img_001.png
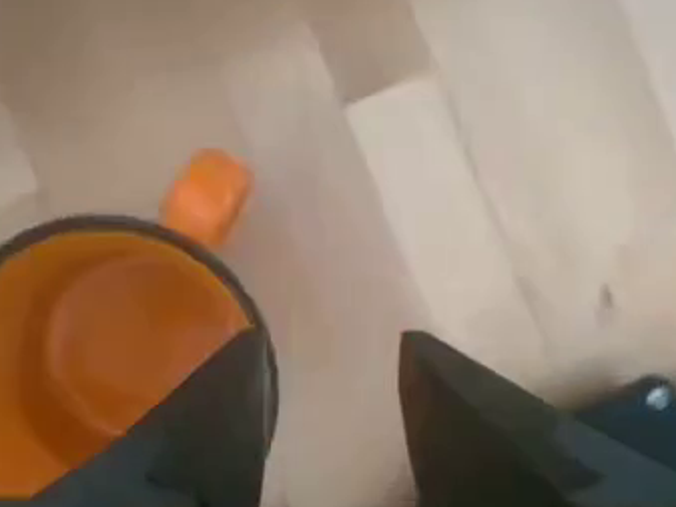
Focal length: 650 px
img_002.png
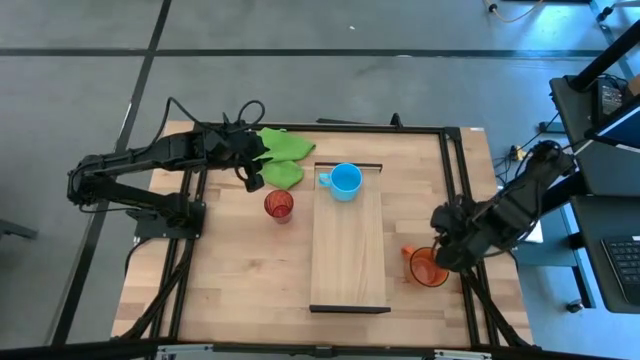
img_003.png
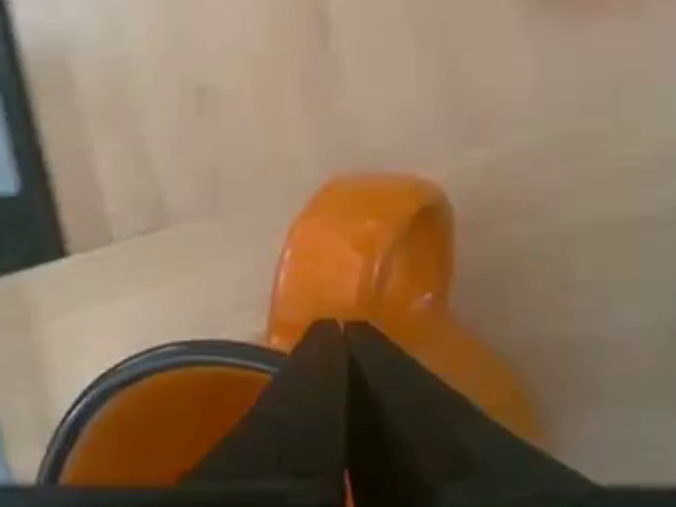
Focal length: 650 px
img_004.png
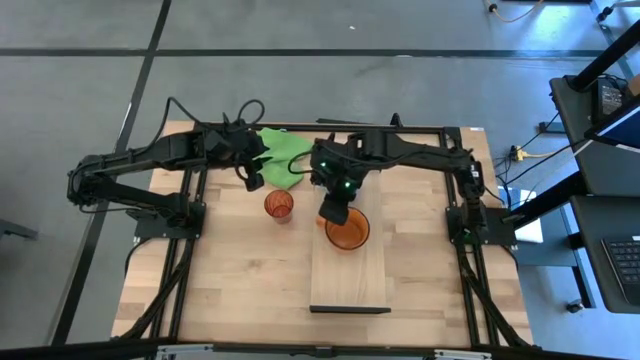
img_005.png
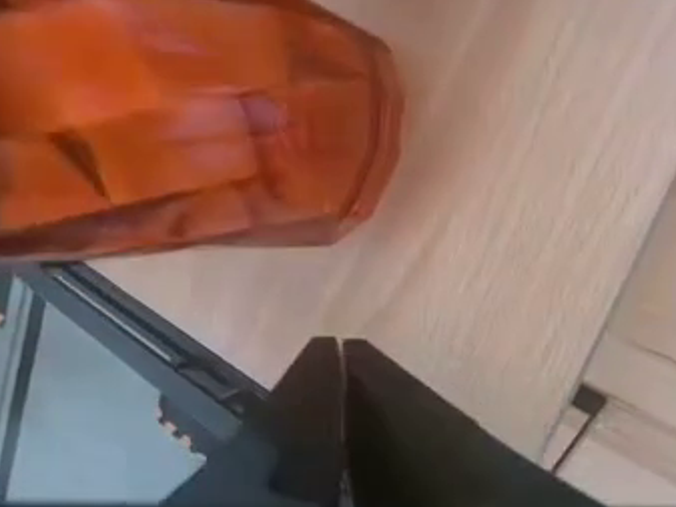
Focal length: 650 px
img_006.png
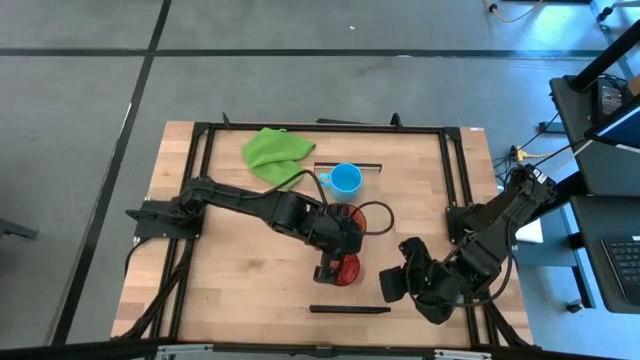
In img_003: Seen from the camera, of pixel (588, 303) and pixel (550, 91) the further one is pixel (550, 91).
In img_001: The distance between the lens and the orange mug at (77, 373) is 28.7 centimeters.
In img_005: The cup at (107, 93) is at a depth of 12.4 centimeters.
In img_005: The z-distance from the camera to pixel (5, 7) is 11.0 centimeters.
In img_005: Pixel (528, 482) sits 6.9 centimeters from the camera.
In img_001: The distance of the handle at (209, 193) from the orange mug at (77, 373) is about 12.4 centimeters.
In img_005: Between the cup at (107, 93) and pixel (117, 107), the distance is 0.3 centimeters.
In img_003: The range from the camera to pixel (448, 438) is 7.0 centimeters.
